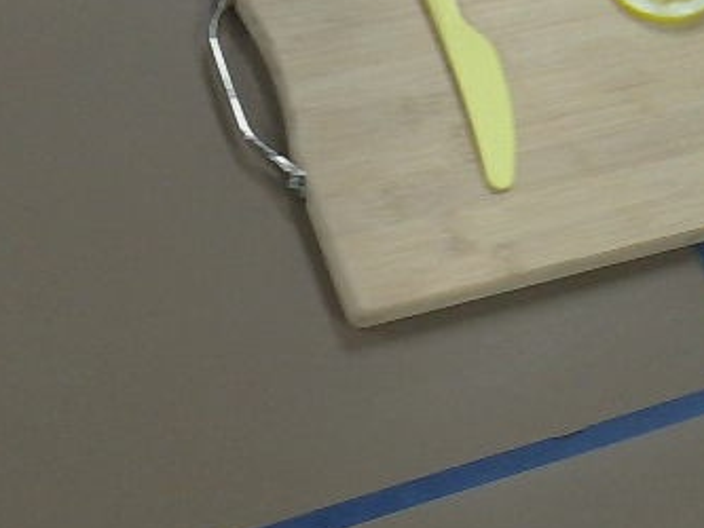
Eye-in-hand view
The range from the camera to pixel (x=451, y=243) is 16 inches.
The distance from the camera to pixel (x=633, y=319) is 17 inches.
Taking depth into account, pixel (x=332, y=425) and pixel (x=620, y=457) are 5 inches apart.
